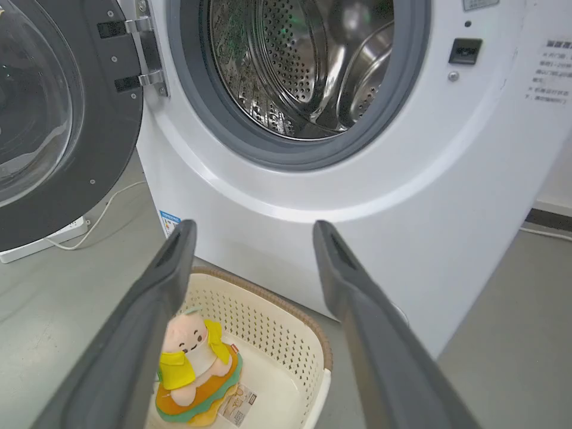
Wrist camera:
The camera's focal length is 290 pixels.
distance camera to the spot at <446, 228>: 0.359 m.
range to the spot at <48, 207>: 0.401 m.
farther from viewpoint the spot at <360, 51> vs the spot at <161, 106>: The spot at <360, 51>.
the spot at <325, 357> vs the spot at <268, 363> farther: The spot at <268, 363>.
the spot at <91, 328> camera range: 0.563 m.
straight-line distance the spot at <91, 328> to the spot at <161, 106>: 0.476 m.
